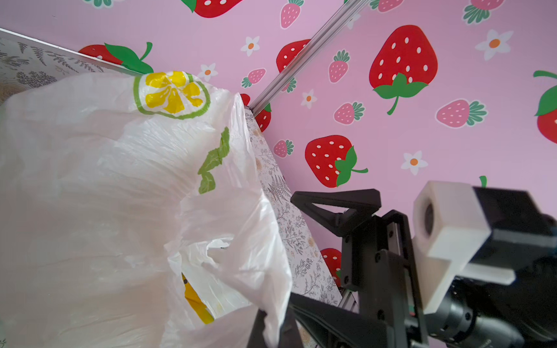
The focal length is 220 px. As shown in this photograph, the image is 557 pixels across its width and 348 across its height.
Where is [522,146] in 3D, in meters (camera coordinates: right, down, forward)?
(0.557, -0.058, 0.505)

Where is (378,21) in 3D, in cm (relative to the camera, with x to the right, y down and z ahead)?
(29.6, -42.7, 65.6)

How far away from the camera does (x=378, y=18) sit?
2.146 feet

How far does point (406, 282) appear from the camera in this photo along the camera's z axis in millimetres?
158

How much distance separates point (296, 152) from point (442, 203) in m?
0.71

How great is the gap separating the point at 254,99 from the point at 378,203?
76.0 cm

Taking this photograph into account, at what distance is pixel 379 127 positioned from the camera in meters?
0.66

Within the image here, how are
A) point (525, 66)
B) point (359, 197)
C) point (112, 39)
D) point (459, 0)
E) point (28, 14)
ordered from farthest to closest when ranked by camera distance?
point (459, 0) > point (525, 66) > point (112, 39) > point (28, 14) > point (359, 197)

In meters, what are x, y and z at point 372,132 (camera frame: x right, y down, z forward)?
(0.290, -0.120, 0.674)

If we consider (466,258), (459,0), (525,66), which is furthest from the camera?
(459,0)

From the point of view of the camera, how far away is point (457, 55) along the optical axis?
22.03 inches

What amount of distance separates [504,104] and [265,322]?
723 millimetres

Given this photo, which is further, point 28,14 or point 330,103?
point 330,103

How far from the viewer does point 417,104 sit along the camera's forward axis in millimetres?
609

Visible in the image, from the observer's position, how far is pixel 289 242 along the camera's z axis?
0.62 meters

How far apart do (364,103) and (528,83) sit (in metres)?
0.34

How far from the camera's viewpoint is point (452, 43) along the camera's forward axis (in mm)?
563

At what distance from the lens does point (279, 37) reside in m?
0.67

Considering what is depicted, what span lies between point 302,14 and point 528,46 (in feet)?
1.75

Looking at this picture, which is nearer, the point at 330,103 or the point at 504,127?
the point at 504,127

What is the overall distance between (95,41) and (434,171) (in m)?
0.85

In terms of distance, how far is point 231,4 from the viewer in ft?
1.69
